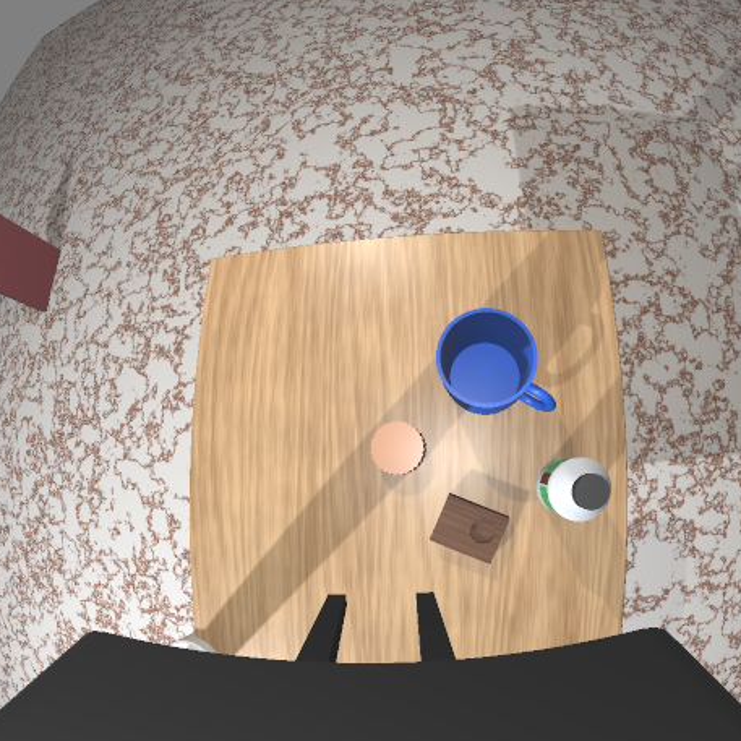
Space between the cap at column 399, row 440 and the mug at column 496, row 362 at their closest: 2 in
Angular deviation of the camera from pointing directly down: 18°
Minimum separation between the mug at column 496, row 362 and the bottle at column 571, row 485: 2 in
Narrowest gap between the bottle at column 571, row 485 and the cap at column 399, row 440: 5 in
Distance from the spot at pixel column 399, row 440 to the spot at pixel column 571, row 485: 7 in
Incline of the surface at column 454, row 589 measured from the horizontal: 0°
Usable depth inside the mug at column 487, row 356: 4 in
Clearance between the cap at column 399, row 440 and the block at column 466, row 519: 2 in
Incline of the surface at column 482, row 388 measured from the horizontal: 0°
